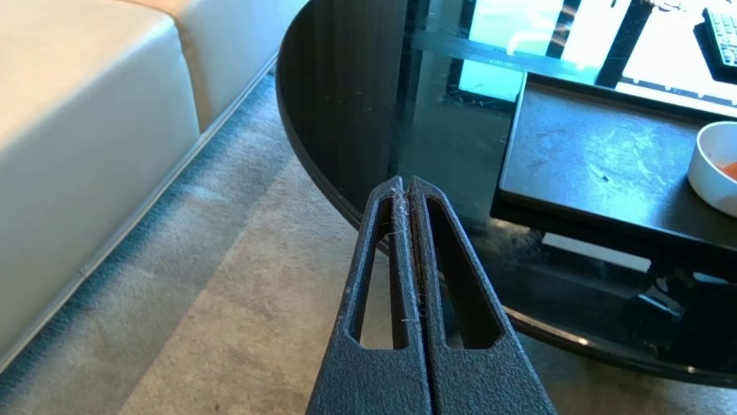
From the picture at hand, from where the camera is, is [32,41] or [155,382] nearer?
[32,41]

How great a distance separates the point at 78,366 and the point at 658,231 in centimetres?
88.1

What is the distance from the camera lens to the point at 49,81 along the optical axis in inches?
26.76

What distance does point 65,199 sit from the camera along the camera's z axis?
0.713 m

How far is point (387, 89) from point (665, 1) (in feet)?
1.964

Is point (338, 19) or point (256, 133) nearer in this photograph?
point (338, 19)

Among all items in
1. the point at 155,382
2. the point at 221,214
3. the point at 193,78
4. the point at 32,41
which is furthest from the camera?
the point at 221,214

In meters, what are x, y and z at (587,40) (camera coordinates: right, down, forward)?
(0.341, -0.260, 0.791)

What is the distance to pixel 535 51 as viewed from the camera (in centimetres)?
75.7

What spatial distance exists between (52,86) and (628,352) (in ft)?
2.453

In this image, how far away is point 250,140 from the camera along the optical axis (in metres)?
1.257

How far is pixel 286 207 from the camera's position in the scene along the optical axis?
1107 millimetres

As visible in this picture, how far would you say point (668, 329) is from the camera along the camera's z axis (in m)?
0.432

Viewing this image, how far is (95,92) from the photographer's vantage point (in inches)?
28.26

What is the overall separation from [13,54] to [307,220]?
1.911 ft

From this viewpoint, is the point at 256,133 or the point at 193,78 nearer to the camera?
the point at 193,78

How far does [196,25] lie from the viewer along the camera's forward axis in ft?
3.014

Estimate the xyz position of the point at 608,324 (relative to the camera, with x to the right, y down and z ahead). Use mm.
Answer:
(208, 101, 433)

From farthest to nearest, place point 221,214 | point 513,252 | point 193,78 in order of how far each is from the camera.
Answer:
point 221,214 > point 193,78 > point 513,252

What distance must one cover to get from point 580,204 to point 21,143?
0.662 meters

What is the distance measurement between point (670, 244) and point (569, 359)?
0.454 metres

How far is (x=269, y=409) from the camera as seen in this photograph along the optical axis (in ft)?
2.607

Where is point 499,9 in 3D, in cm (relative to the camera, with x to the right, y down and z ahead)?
(21.8, -32.7, 84.3)
